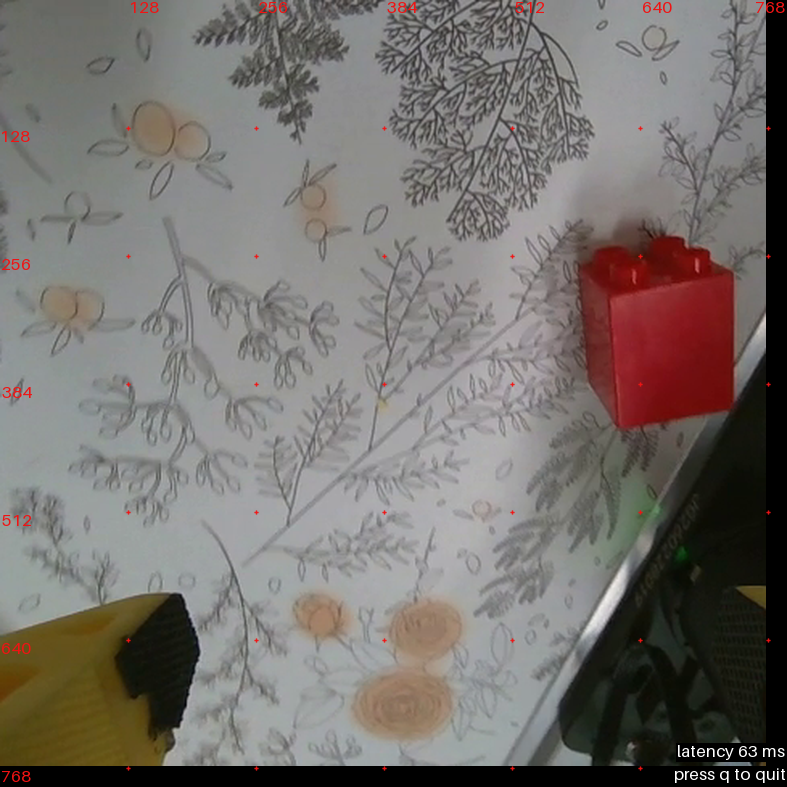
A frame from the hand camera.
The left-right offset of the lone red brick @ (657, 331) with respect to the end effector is 2in to the right.
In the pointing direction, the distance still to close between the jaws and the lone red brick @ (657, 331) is 3in.
